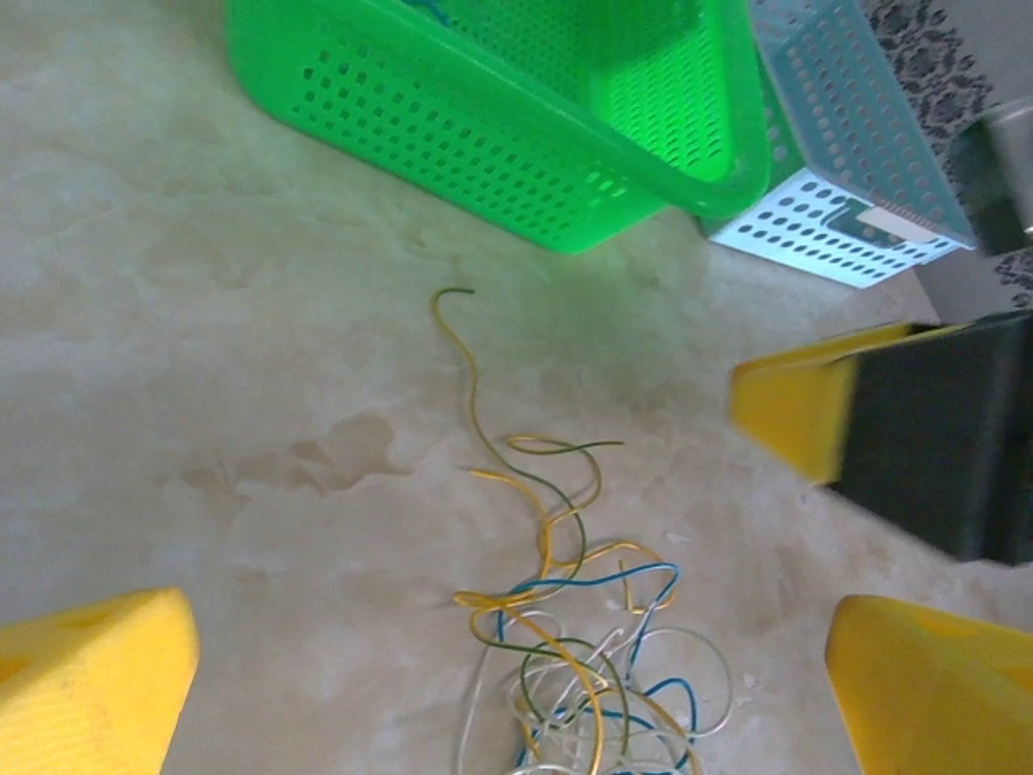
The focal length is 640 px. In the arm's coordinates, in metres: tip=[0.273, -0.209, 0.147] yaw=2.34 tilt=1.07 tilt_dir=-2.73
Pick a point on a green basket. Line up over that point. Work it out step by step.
Green basket: at (486, 146)
Going straight down, the gripper lands at: (275, 684)
Gap right in the image ≈ 0.033 m
Gap up in the image ≈ 0.198 m
Image right, in the arm's axes = (cos(yaw), sin(yaw)) = (cos(2.34), sin(2.34)) = (-0.696, 0.718)
Image up, in the arm's axes = (-sin(yaw), cos(yaw)) = (-0.718, -0.696)
Move = gap right × image right + gap up × image up = 0.033 × (-0.696, 0.718) + 0.198 × (-0.718, -0.696) = (-0.165, -0.114) m
New position = tip + move = (0.273, -0.209) + (-0.165, -0.114) = (0.108, -0.323) m
Distance to move = √((-0.165)² + (-0.114)²) = 0.201 m
Lined up before moving (within 0.02 m)? 0.201 ≥ 0.02, so no
